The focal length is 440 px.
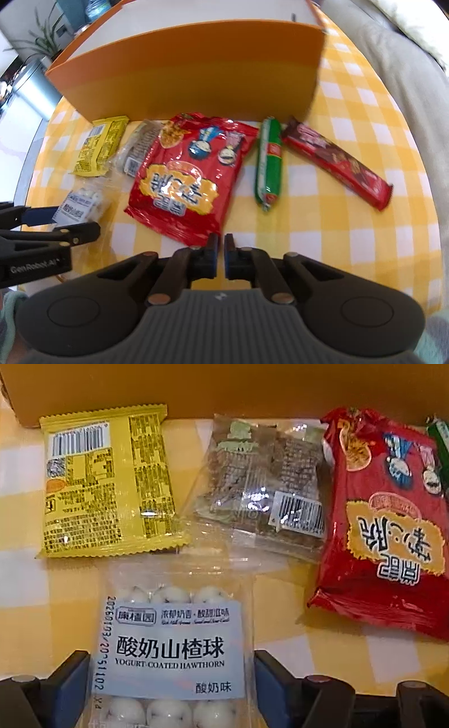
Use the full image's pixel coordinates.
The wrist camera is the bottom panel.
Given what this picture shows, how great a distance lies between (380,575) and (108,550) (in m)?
0.121

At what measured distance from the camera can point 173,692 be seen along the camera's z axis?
13.7 centimetres

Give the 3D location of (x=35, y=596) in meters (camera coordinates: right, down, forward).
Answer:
(-0.085, 0.023, 0.183)

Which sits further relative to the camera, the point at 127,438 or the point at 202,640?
the point at 127,438

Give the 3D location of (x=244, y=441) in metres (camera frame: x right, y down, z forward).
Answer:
(0.010, -0.051, 0.210)

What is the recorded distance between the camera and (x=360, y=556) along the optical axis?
183 millimetres

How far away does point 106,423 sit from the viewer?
0.704ft

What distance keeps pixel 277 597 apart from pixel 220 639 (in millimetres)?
59

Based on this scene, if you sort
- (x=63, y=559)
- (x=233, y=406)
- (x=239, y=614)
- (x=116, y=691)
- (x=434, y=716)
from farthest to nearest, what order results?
(x=233, y=406) → (x=63, y=559) → (x=239, y=614) → (x=116, y=691) → (x=434, y=716)

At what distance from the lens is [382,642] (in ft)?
0.658

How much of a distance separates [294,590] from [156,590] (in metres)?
0.071

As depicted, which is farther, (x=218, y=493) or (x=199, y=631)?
(x=218, y=493)

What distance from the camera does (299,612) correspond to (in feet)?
0.657

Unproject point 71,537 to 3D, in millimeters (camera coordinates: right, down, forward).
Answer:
(-68, -4, 186)

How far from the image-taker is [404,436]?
0.223 meters

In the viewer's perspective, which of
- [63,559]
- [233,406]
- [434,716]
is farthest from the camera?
[233,406]

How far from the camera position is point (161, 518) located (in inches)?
7.59

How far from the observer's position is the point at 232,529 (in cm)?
19.2

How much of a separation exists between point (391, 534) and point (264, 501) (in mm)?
61

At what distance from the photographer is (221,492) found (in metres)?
0.197

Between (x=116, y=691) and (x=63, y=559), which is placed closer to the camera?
(x=116, y=691)

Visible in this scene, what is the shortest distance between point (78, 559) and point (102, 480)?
0.039 meters

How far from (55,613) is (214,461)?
103 millimetres
